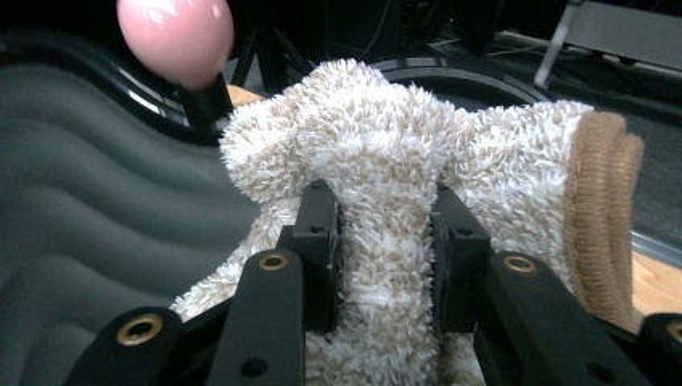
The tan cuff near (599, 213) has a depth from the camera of 92 millimeters.
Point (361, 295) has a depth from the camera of 86 millimeters.
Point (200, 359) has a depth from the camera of 63 millimeters.
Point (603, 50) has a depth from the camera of 1267 millimeters.
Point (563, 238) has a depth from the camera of 95 millimeters.
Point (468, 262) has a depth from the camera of 78 millimeters.
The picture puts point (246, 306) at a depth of 60 millimeters.
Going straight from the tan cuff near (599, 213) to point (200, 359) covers 101 millimeters.
